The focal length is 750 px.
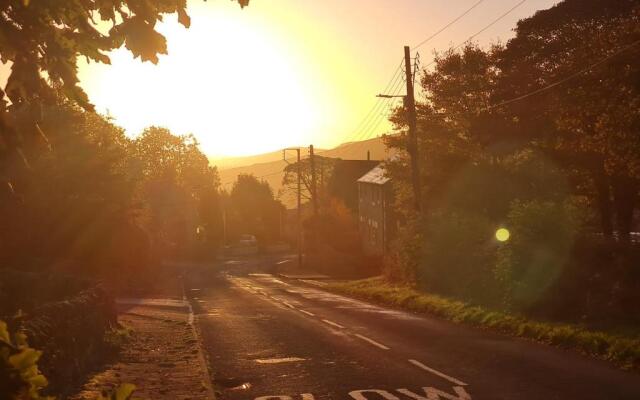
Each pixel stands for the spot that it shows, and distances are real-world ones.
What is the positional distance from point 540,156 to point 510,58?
22.9 ft

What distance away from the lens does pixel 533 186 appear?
4512 cm

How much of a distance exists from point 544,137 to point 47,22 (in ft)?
139

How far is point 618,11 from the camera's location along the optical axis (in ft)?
137

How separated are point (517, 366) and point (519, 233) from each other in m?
9.53

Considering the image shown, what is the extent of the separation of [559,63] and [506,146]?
732cm

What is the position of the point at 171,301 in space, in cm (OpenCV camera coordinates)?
(-785, 537, 3988)

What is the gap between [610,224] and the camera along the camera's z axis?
4178cm

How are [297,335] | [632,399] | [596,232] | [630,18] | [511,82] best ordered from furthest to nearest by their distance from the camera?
[511,82]
[630,18]
[596,232]
[297,335]
[632,399]

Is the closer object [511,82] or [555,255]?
[555,255]

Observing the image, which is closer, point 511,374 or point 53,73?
point 53,73

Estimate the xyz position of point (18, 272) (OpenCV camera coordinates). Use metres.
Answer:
(-8.08, 1.94, 20.20)

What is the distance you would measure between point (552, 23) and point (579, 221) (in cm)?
2587

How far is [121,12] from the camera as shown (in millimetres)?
4695

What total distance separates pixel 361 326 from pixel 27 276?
385 inches

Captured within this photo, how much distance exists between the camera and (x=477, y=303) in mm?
27141

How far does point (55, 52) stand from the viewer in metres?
4.55

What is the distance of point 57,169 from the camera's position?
3606 cm

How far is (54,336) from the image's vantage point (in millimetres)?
11812

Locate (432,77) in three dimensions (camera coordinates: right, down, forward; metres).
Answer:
(8.18, -8.91, 54.81)

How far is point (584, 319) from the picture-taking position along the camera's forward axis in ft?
65.0

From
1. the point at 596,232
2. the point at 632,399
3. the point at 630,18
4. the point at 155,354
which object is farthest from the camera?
the point at 630,18

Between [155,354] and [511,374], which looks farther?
[155,354]
